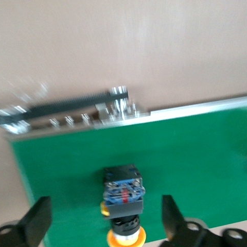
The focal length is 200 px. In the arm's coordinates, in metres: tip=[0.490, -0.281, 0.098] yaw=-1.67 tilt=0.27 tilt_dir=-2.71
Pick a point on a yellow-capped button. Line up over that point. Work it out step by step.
Yellow-capped button: at (123, 200)
Where the gripper would land: (106, 188)
Offset right in the image ≈ 0.015 m
Offset up in the image ≈ -0.014 m
Image right, in the arm's axes = (cos(yaw), sin(yaw)) = (cos(-1.67), sin(-1.67)) = (-0.099, -0.995)
Image up, in the arm's axes = (-sin(yaw), cos(yaw)) = (0.995, -0.099)
Move = offset right × image right + offset up × image up = 0.015 × (-0.099, -0.995) + (-0.014) × (0.995, -0.099) = (-0.015, -0.014) m
Goal = tip + move = (0.490, -0.281) + (-0.015, -0.014) = (0.475, -0.295) m
Length of the move = √((-0.015)² + (-0.014)²) = 0.021 m
Lined up already (within 0.02 m)? 0.021 ≥ 0.02, so no
